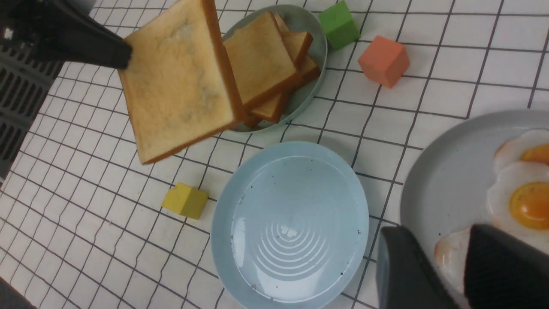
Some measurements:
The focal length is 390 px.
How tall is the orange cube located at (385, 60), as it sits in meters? 0.034
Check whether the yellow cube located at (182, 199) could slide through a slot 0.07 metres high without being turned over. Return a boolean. True
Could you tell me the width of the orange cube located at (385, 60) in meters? 0.048
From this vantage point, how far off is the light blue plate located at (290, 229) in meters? 0.428
